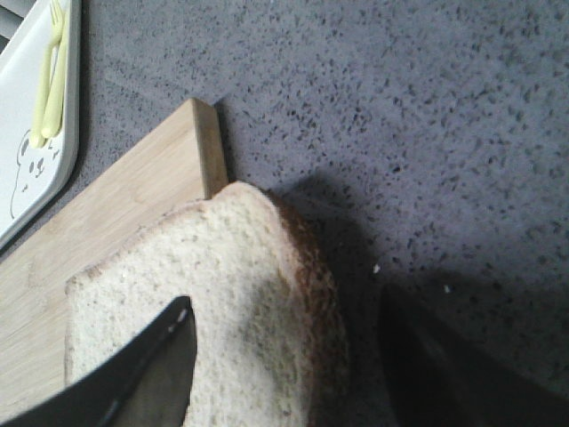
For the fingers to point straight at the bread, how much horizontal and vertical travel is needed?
1.9 centimeters left, 0.4 centimeters up
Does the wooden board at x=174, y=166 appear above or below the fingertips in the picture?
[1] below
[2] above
2
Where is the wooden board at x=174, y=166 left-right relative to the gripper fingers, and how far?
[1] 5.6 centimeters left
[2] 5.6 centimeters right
1
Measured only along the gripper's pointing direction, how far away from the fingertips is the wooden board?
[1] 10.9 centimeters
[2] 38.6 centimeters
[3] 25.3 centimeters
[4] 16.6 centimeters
1
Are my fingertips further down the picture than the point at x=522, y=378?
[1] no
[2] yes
1
